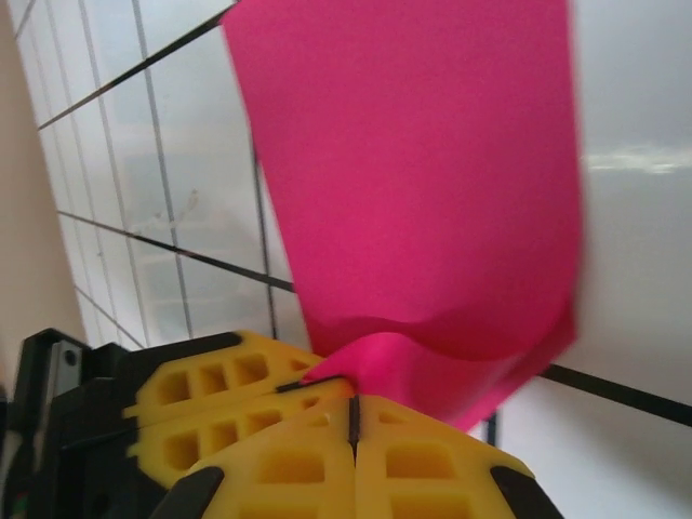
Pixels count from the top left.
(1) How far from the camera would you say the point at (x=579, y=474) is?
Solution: About 92 millimetres
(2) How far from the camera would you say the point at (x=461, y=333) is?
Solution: About 107 millimetres
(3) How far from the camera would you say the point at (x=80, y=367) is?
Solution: About 155 millimetres
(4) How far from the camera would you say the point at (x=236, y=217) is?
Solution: About 184 millimetres
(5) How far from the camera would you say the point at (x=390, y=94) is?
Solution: About 107 millimetres
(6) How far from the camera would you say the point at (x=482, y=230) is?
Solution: About 96 millimetres
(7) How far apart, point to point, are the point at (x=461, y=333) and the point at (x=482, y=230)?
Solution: About 27 millimetres
